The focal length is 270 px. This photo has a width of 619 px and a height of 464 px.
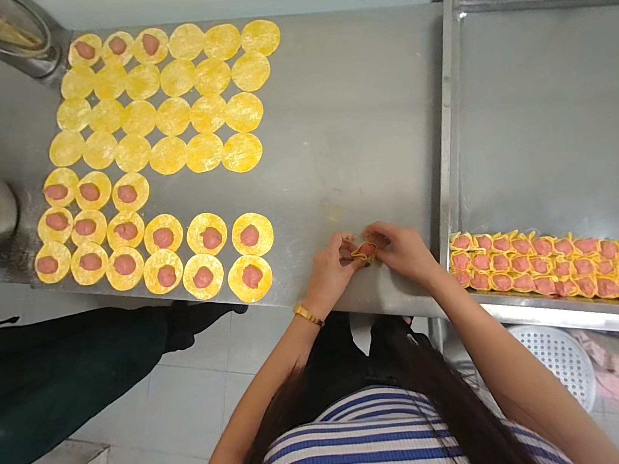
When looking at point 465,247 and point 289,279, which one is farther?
point 289,279

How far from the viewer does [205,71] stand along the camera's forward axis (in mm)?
571

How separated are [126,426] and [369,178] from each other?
1.524m

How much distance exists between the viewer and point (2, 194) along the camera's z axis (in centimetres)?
56.0

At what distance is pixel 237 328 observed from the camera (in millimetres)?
1282

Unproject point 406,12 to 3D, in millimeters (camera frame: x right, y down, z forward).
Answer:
(203, -461, 564)

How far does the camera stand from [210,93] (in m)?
0.566

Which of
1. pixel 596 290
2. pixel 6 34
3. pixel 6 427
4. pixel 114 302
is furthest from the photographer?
pixel 114 302

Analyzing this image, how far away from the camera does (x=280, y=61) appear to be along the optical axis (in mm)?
557

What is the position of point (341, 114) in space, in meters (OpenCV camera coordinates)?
(0.065, -0.239, 0.544)

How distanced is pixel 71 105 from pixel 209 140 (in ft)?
1.109

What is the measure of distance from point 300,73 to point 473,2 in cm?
35.2

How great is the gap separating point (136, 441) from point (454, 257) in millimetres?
1594

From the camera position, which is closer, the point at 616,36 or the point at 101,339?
the point at 616,36

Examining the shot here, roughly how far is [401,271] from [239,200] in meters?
0.330

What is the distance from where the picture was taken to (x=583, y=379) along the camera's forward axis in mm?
699

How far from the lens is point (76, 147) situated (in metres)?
0.582

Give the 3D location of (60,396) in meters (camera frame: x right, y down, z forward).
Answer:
(-0.508, 0.336, 0.548)

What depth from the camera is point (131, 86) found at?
59.0 cm

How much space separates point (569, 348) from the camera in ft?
2.343

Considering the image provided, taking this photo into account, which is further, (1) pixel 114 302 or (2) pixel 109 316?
(1) pixel 114 302

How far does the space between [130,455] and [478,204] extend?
1.726 metres

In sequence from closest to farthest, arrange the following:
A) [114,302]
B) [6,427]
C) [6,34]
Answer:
1. [6,427]
2. [6,34]
3. [114,302]
